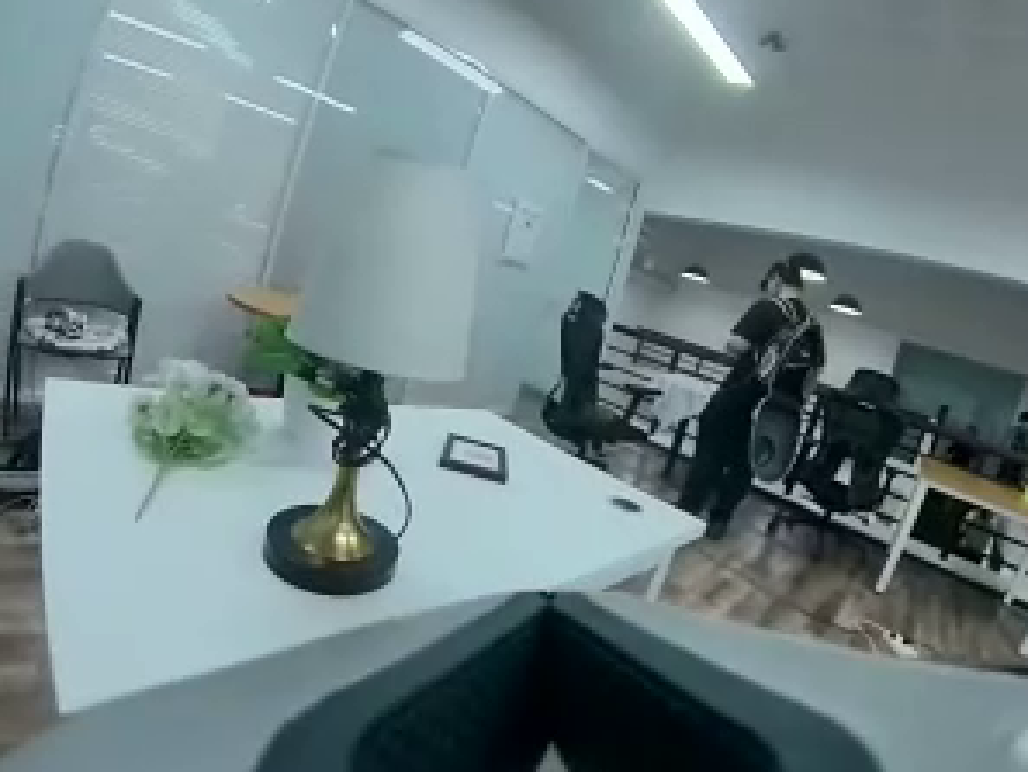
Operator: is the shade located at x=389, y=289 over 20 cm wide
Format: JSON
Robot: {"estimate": false}
